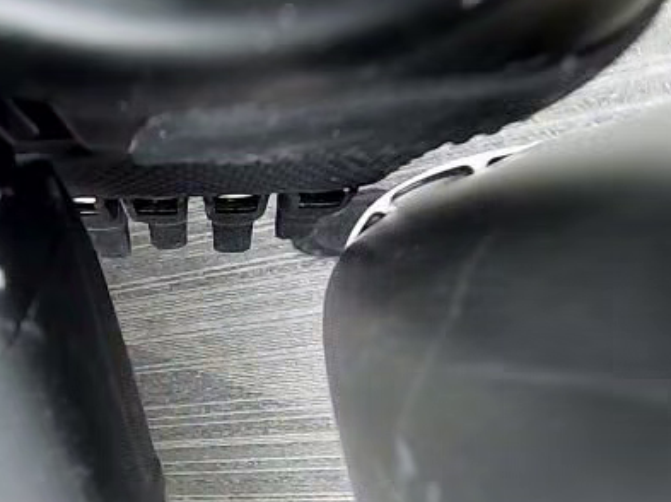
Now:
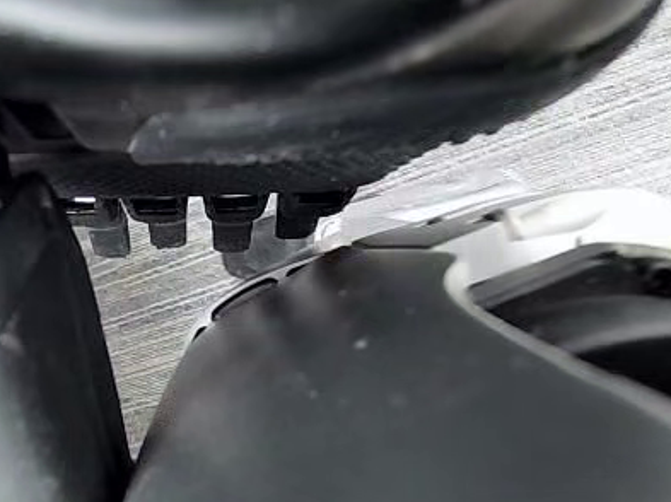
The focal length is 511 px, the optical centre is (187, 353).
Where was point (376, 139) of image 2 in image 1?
on the gripper
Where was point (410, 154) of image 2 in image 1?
on the gripper
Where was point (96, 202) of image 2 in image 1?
on the gripper
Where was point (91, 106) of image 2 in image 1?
on the gripper
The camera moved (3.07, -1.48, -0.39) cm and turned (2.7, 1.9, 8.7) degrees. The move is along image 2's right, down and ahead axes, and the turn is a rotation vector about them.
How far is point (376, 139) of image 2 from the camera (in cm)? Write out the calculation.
Same point in image 1: it moves with the camera, so can't triangulate
Depth ~ 6.1 cm
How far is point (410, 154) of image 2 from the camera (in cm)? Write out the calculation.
Same point in image 1: it moves with the camera, so can't triangulate
Depth ~ 7.0 cm
